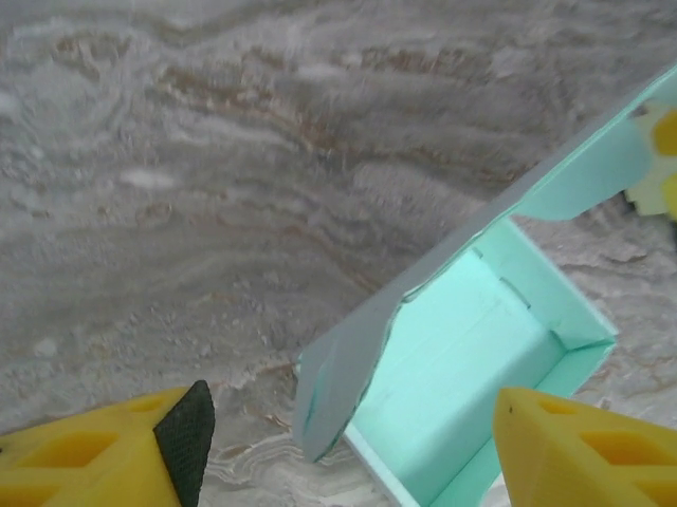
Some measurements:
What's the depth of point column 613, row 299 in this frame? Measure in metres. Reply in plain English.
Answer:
In this image, the depth of point column 613, row 299 is roughly 0.290 metres.
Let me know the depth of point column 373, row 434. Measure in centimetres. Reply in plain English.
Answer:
The range from the camera to point column 373, row 434 is 22.8 centimetres.
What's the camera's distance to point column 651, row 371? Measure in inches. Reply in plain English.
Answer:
In this image, the depth of point column 651, row 371 is roughly 10.8 inches.
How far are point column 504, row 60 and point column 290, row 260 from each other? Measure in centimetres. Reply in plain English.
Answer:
From point column 504, row 60 to point column 290, row 260 it is 27.2 centimetres.
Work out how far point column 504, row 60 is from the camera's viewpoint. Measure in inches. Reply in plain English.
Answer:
Relative to the camera, point column 504, row 60 sits at a depth of 14.5 inches.
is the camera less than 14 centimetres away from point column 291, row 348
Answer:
no
